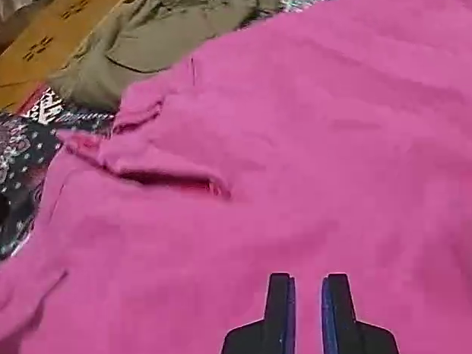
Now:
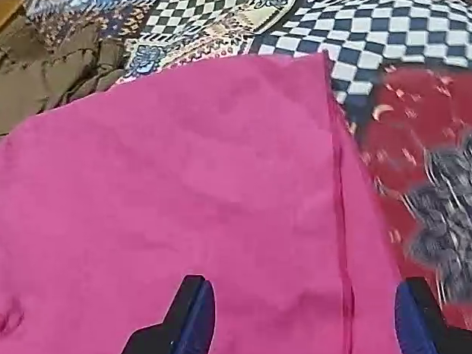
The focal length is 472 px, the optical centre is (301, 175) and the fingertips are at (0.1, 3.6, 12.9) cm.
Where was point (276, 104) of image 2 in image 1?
[464, 16]
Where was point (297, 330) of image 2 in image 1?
out of view
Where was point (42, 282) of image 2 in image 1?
[256, 161]
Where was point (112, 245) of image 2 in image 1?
[325, 128]
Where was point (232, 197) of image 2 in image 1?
[435, 88]
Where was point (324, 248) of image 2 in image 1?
out of view
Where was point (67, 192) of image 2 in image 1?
[267, 93]
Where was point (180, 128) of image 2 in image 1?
[377, 36]
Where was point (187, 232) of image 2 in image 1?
[397, 115]
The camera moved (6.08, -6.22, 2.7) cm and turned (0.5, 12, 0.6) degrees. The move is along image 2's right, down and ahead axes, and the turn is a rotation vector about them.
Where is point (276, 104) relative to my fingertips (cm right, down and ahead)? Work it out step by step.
Same point in image 1: (464, 16)
Lens distortion: too large to triangulate
Depth by eye ≈ 27.5 cm
Right of the camera = (x − centre x) × depth / focal length = (276 − 301) × 27.5 / 472 = -1.5 cm
Down from the camera = (y − centre y) × depth / focal length = (104 − 175) × 27.5 / 472 = -4.1 cm
Offset = (right, down, depth) − fingertips = (-1.5, -4.1, 27.5) − (0.1, 3.6, 12.9) = (-1.6, -7.7, 14.6) cm
Would the fingertips close on that exact spot? no
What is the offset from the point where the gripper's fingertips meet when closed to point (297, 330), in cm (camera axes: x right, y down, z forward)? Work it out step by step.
Same point in image 1: out of view, so can't triangulate
Depth by eye ≈ 19.9 cm
Right of the camera ≈ -0.2 cm
Down from the camera ≈ 6.8 cm
Offset = (right, down, depth) − fingertips = (-0.2, 6.8, 19.9) − (0.1, 3.6, 12.9) = (-0.3, 3.2, 7.0) cm
Would the fingertips close on that exact spot? no
